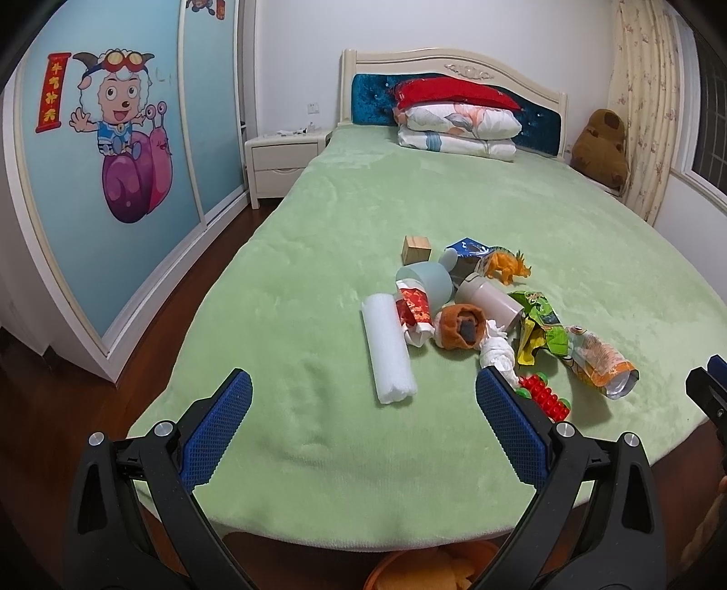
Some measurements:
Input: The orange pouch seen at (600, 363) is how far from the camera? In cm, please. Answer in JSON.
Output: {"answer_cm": 20.3}
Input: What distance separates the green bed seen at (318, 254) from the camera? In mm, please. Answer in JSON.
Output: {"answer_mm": 417}
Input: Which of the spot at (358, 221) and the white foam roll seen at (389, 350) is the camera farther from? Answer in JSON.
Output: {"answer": "spot at (358, 221)"}
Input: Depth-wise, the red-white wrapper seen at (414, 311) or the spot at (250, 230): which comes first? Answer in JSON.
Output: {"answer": "red-white wrapper seen at (414, 311)"}
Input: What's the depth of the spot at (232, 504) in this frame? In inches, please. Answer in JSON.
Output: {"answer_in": 6.8}
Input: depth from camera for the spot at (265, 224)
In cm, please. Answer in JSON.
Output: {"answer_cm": 50.8}
